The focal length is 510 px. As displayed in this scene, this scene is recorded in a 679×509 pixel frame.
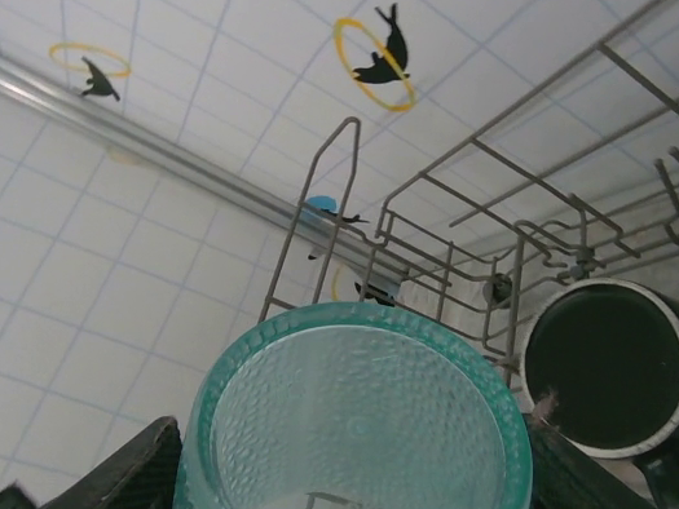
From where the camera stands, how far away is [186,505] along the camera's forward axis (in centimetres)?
7.5

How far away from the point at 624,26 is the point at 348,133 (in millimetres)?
274

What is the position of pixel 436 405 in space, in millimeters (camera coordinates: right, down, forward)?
(18, 28, 93)

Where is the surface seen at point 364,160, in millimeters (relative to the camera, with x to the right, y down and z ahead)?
(28, -106, 578)

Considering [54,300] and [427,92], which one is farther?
[54,300]

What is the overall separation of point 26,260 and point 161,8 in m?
0.345

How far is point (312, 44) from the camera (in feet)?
1.446

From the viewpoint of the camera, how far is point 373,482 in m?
0.088

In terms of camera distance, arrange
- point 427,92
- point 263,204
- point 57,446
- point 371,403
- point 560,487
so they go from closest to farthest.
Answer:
1. point 560,487
2. point 371,403
3. point 427,92
4. point 57,446
5. point 263,204

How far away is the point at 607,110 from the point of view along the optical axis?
1.315 ft

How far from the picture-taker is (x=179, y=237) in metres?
0.684

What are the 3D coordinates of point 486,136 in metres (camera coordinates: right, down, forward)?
(0.137, -0.110, 0.474)

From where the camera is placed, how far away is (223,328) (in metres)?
0.685

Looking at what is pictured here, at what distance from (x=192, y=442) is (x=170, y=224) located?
639 mm

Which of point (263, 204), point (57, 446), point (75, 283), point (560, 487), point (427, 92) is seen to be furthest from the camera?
point (263, 204)

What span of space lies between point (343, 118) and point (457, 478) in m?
0.469

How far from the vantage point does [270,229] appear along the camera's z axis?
0.745m

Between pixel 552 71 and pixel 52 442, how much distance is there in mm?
637

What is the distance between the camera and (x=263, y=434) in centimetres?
8.9

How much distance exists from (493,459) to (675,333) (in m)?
0.160

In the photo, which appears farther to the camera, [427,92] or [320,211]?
[320,211]

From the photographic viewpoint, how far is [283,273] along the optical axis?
0.740m

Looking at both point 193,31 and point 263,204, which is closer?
point 193,31
